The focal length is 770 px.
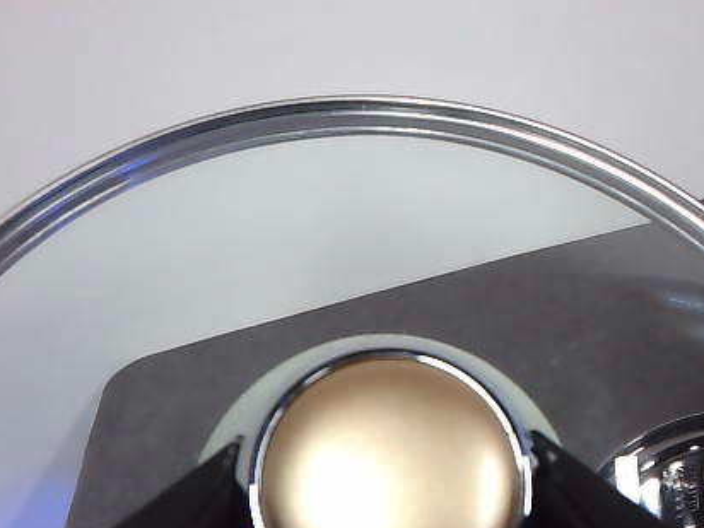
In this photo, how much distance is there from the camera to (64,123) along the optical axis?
2.697ft

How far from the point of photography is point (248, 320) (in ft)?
3.086

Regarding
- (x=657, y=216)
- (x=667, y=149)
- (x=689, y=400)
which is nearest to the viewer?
(x=657, y=216)

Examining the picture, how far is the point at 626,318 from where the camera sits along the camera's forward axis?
0.773 metres

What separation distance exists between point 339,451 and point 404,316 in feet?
2.573

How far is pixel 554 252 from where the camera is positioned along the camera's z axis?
0.922m

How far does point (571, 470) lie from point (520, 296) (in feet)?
2.494

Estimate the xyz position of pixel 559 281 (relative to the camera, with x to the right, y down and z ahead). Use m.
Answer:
(0.233, 0.019, 0.862)

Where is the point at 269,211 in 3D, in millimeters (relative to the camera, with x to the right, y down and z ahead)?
(-94, -60, 890)

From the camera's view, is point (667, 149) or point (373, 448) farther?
point (667, 149)

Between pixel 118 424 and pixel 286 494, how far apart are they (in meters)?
0.823

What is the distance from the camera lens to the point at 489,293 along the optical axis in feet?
2.880

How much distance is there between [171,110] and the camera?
0.829 metres

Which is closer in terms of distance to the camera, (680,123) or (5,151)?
(5,151)

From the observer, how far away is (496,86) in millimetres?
862

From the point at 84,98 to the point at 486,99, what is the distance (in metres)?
0.424

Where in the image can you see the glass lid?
(258, 250)

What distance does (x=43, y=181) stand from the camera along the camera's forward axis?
2.765ft
